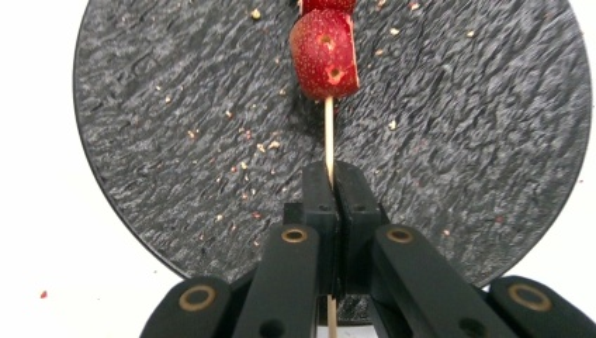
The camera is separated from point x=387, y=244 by 2.7 inches.
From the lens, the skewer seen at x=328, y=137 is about 4.0 inches away.
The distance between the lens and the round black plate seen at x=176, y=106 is 5.0 inches.
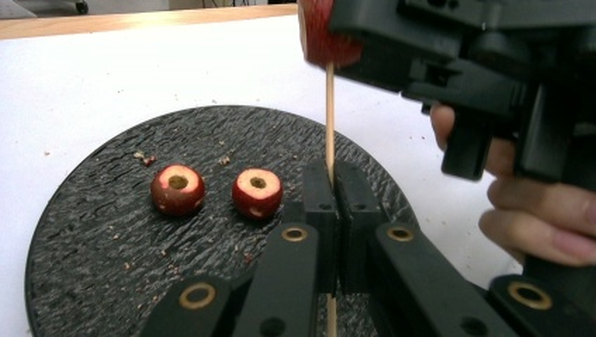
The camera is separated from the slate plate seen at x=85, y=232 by 6.0 inches.
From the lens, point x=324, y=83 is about 13.7 inches away.
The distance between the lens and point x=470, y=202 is 10.0 inches.
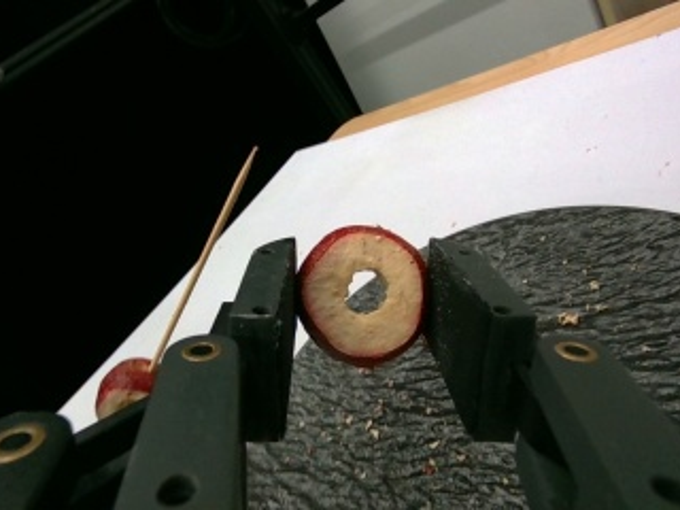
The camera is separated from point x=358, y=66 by 70.3 inches.
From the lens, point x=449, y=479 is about 6.3 inches away.
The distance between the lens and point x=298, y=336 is 11.5 inches.
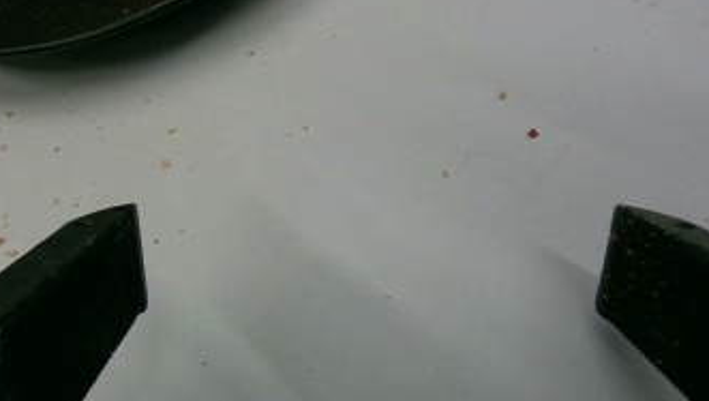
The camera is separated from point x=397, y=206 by 4.9 inches.
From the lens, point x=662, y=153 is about 4.8 inches away.
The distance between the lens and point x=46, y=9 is 6.6 inches.
